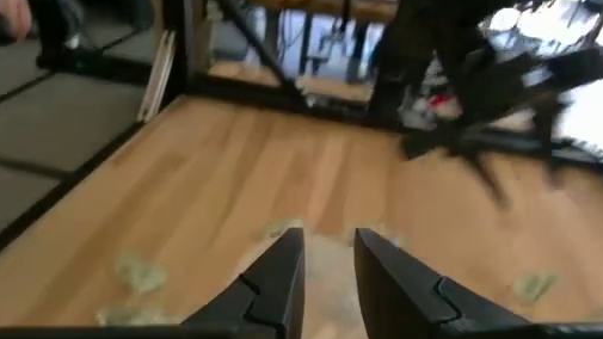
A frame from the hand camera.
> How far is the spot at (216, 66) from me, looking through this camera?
~75.2 centimeters.
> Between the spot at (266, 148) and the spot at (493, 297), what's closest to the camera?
The spot at (493, 297).
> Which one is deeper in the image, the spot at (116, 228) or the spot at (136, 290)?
The spot at (116, 228).
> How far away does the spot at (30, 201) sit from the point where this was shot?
~42.7 centimeters.
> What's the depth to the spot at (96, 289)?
~34.5 centimeters.
